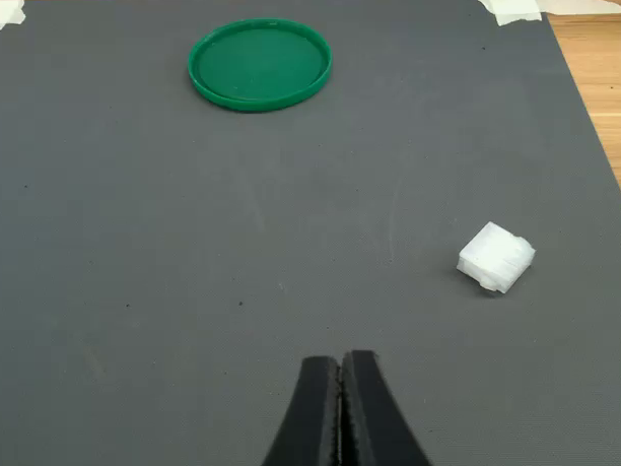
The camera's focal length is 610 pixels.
Has pixel (526, 16) got more than 93 centimeters of space between it and the camera?
Answer: No.
Guess how far the green lid at pixel (260, 64) is from the lens.
Answer: That's 38.7 centimeters.
Find which of pixel (499, 241) and pixel (496, 430) lies farther from the camera.
Answer: pixel (499, 241)
Roughly how far is the green lid at pixel (260, 64) from pixel (496, 430) in the actual scene?
Answer: I get 25.7 centimeters.
How far away from the viewer does the white terminal at pixel (497, 258) sit?
Answer: 27.4 centimeters from the camera.
Need to know the nearer one: pixel (411, 452) or pixel (394, 49).
Answer: That would be pixel (411, 452).
Pixel (52, 275) to the white terminal at pixel (497, 258), how far?
Answer: Best guess: 20.2 centimeters.
